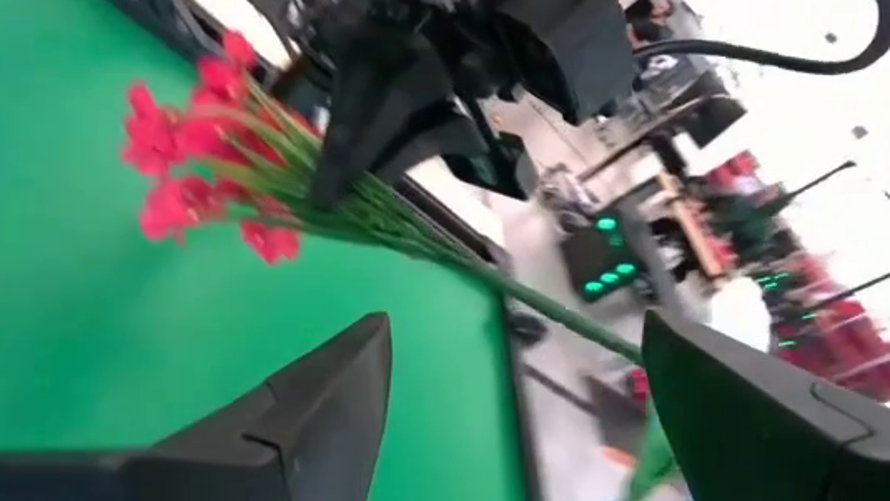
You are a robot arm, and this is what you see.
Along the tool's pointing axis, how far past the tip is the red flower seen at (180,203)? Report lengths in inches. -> roughly 6.0 inches
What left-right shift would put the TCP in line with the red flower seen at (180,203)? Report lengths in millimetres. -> left: 142 millimetres
